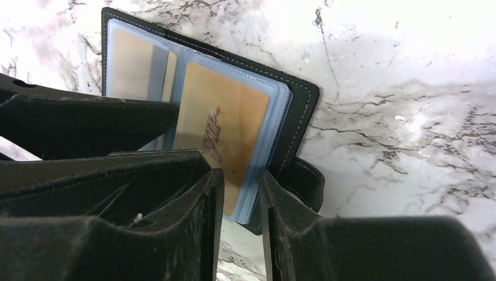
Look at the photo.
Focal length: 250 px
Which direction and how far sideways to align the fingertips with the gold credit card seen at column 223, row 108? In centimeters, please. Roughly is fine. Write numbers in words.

left: one centimetre

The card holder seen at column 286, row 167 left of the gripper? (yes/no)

no

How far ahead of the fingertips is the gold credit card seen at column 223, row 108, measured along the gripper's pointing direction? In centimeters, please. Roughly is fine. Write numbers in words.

three centimetres

